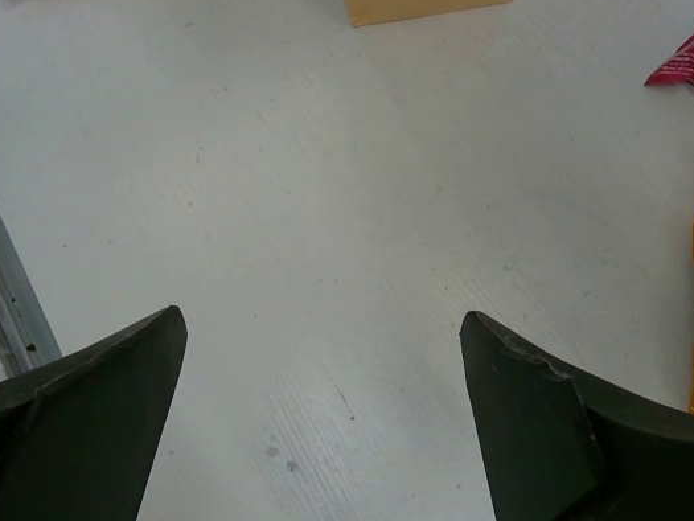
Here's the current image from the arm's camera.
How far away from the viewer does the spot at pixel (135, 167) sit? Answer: Close to 15.0 inches.
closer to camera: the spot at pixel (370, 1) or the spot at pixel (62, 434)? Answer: It looks like the spot at pixel (62, 434) is nearer.
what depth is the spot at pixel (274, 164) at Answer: That's 14.2 inches.
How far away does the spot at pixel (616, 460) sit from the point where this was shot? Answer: 2.6 inches.
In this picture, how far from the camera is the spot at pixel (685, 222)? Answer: Somewhere near 12.0 inches.
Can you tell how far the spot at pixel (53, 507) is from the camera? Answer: It's roughly 3.3 inches from the lens.
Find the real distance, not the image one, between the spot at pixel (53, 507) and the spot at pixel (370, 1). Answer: About 13.5 inches, straight-line.
